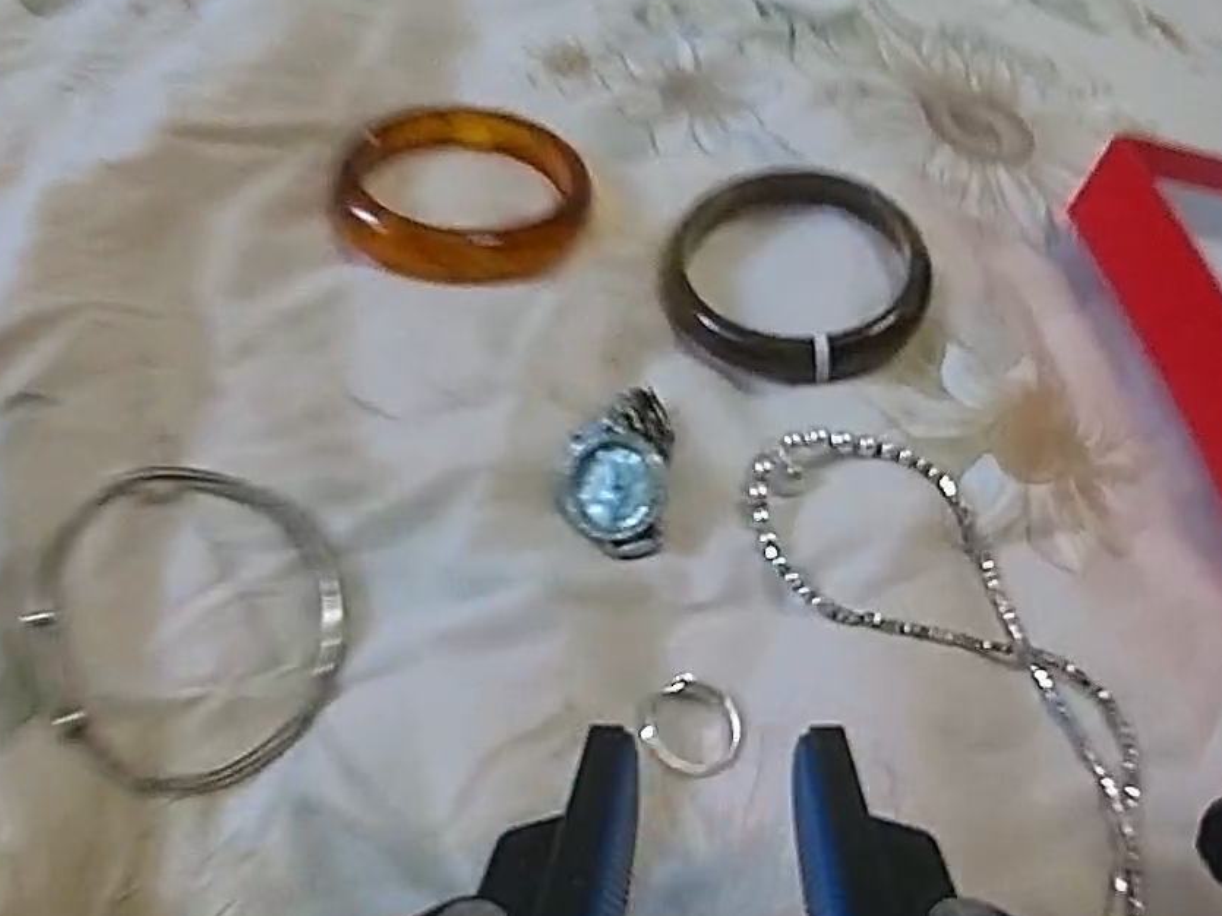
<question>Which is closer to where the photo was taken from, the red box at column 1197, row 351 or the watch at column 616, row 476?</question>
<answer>the watch</answer>
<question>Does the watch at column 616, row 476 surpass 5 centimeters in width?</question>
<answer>nope</answer>
